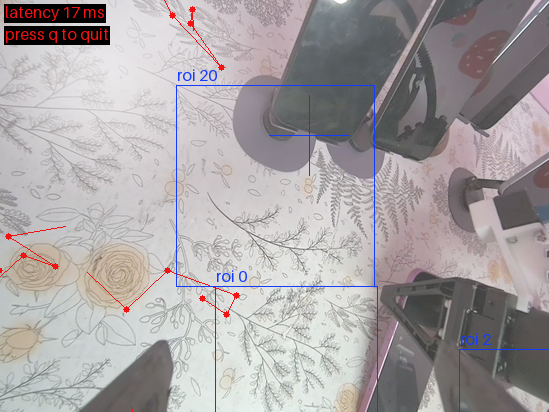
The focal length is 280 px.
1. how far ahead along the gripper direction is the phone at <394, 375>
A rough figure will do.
112 mm
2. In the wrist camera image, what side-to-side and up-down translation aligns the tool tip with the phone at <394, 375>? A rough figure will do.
90 mm to the right, 186 mm down
